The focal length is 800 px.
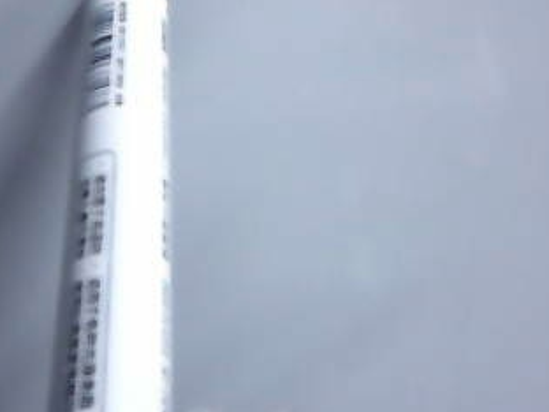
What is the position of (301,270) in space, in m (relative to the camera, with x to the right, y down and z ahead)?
(0.007, 0.016, 0.203)

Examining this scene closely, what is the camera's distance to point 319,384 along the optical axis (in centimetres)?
22.9

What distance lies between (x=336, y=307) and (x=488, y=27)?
8.2 cm

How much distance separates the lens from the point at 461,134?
178mm

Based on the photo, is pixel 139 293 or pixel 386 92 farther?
pixel 386 92

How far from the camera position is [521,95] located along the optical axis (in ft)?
0.56

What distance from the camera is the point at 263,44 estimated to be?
0.16 metres

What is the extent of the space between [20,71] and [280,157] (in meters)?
0.06

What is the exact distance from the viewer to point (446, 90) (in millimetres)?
171

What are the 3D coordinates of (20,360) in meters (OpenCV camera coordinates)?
(-0.070, 0.043, 0.219)

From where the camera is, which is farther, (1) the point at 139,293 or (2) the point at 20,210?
(2) the point at 20,210

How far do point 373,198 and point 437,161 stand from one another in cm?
1.7

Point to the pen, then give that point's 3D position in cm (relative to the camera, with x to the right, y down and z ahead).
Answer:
[117,224], at (-2.1, 0.3, 10.8)

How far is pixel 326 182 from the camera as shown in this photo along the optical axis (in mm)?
186

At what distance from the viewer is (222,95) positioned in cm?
17.2

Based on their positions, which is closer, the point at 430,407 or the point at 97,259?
the point at 97,259

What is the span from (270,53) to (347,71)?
0.02 m

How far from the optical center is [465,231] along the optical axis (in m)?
0.19
